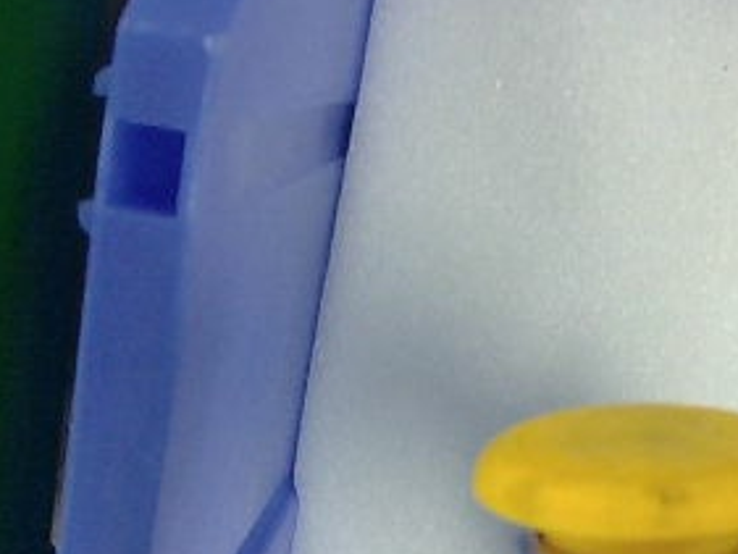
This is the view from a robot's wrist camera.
From the camera, how far is the spot at pixel (174, 313)?
(A) 15.0 cm
(B) 30.4 cm
(C) 7.4 cm
(A) 15.0 cm
From the camera, how far is the spot at pixel (521, 140)?
(A) 7.1 cm
(B) 13.2 cm
(C) 24.8 cm
(D) 46.3 cm
(C) 24.8 cm
From the camera, how far is the spot at pixel (363, 471)?
(A) 14.2 cm
(B) 26.4 cm
(B) 26.4 cm
